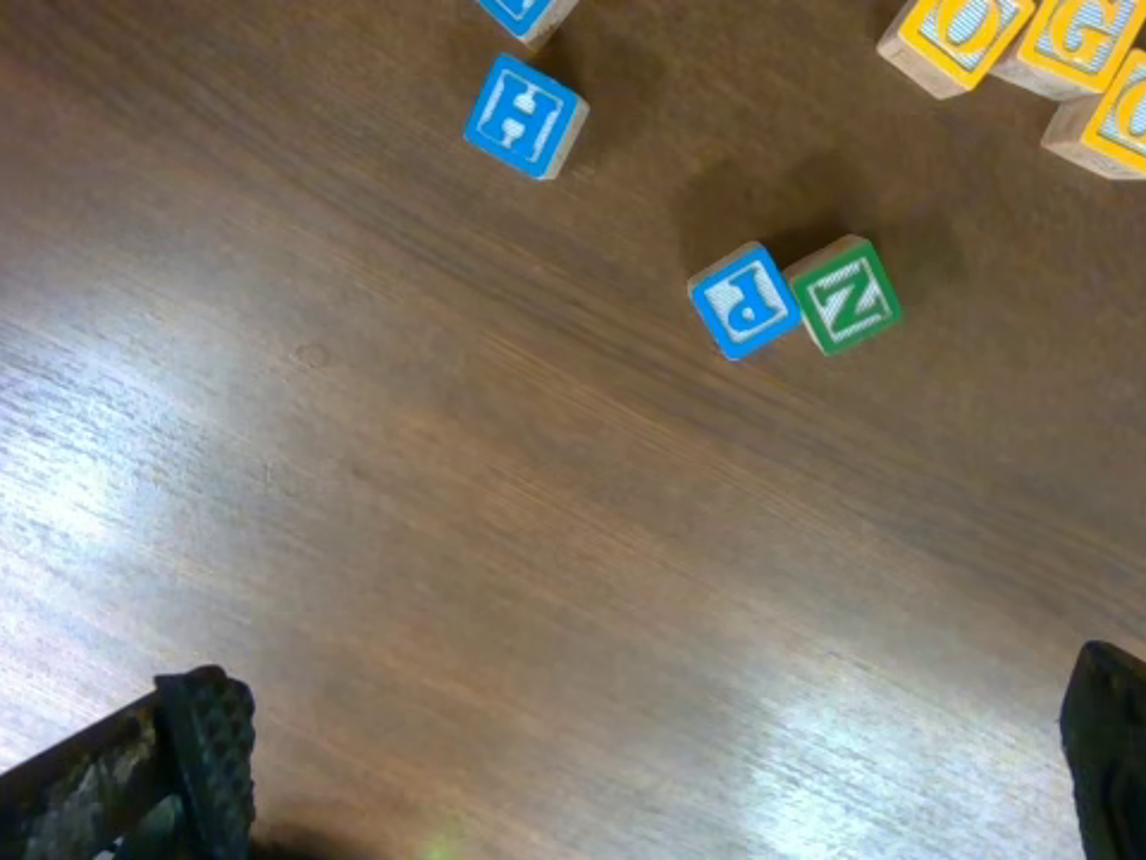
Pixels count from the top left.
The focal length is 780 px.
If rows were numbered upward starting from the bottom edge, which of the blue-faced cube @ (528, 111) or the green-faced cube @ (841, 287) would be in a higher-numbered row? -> The blue-faced cube
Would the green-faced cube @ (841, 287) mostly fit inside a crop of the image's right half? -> Yes
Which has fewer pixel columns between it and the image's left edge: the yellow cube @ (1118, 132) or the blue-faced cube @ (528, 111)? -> The blue-faced cube
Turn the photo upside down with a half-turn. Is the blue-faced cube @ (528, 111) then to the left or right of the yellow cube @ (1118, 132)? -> Right
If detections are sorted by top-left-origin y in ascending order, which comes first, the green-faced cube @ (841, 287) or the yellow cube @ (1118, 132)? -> The yellow cube
